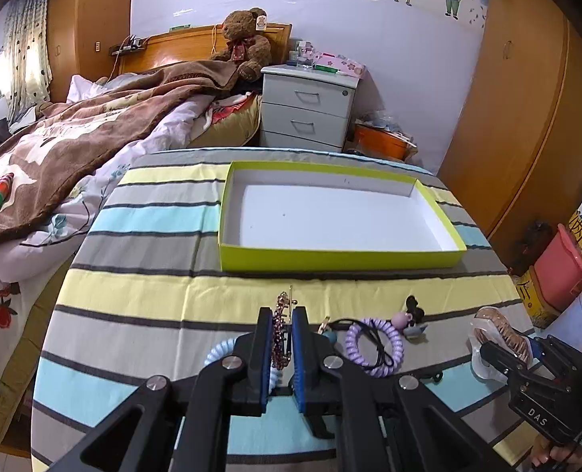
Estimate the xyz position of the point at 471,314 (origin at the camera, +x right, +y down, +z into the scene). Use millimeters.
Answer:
(204, 84, 212)

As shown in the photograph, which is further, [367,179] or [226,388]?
[367,179]

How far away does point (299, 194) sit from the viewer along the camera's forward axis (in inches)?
12.25

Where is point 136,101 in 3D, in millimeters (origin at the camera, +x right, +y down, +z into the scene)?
(-652, -597, 788)

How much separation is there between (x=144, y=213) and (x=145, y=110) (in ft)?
2.296

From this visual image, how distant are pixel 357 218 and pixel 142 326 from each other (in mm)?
258

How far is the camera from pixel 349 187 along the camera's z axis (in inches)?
13.41

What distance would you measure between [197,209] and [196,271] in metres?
0.090

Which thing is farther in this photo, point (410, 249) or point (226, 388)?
point (410, 249)

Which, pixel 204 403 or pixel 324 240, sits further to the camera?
pixel 324 240

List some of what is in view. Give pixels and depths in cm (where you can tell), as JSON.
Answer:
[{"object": "desk", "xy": [145, 296], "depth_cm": 18.4}, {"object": "beaded clip", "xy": [282, 328]}, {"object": "box", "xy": [341, 258], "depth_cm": 21.5}]

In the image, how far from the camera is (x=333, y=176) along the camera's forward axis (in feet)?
1.074

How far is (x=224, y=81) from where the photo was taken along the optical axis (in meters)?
0.921

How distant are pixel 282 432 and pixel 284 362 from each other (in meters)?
0.066

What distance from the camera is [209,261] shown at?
0.220m

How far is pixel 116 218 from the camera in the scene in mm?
246

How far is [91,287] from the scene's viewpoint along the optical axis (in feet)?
0.578

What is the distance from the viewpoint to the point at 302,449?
117 mm
